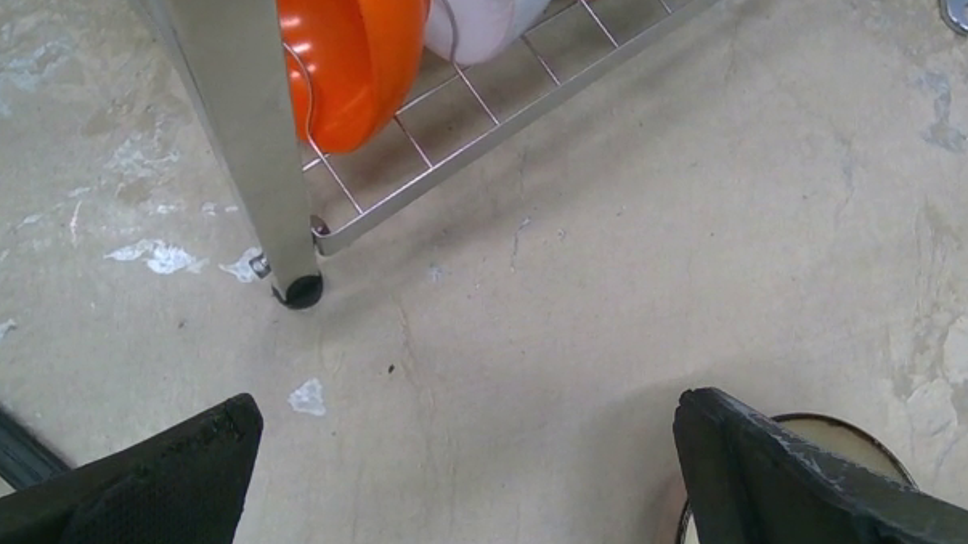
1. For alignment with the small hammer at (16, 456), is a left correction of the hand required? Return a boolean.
true
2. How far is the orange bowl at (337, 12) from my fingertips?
Distance is 7.5 in.
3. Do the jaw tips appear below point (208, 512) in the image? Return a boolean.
False.
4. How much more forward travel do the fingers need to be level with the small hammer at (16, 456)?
2.2 in in the pointing direction.
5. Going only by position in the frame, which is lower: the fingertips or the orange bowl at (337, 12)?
The fingertips are lower in the frame.
